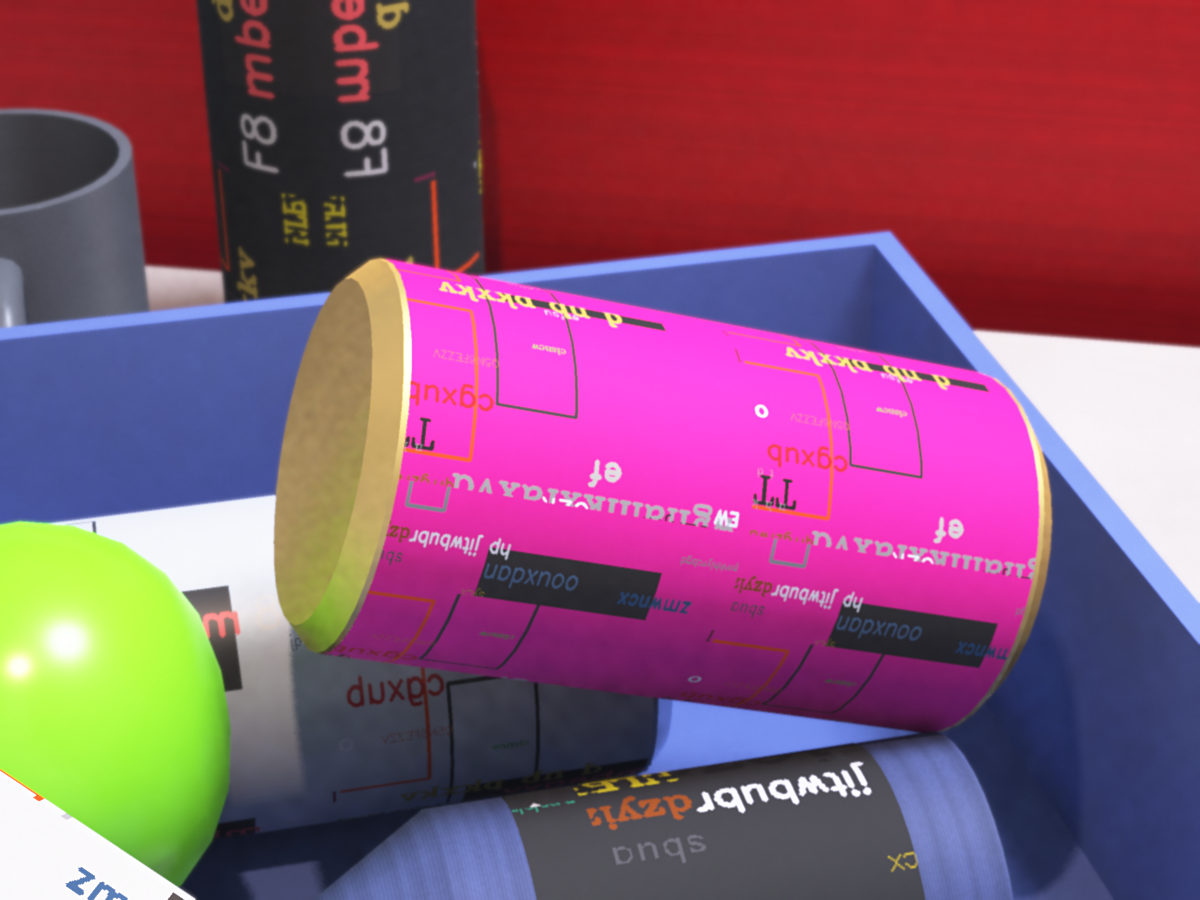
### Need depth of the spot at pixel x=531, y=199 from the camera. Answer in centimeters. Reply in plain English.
It's 72.5 centimeters away.

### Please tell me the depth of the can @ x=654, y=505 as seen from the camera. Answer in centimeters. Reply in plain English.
That's 38.0 centimeters.

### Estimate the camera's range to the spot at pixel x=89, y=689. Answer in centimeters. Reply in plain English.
Maybe 37.2 centimeters.

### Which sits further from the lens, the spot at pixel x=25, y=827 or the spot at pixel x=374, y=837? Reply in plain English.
The spot at pixel x=374, y=837 is farther.

